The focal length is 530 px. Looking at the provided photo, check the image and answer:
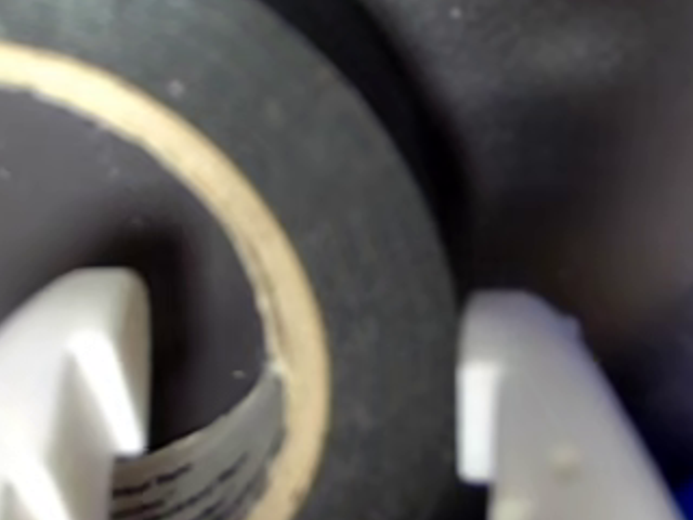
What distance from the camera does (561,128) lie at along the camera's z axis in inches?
4.65

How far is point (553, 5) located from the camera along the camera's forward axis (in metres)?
0.109

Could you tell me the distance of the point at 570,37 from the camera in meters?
0.111

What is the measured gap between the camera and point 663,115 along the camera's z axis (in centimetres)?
11.5

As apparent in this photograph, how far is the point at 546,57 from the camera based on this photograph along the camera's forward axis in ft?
0.371

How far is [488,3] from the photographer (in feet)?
0.361

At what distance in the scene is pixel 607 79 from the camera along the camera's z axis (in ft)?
0.373

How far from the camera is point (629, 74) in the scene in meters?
0.113

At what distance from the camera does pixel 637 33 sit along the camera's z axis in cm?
11.0
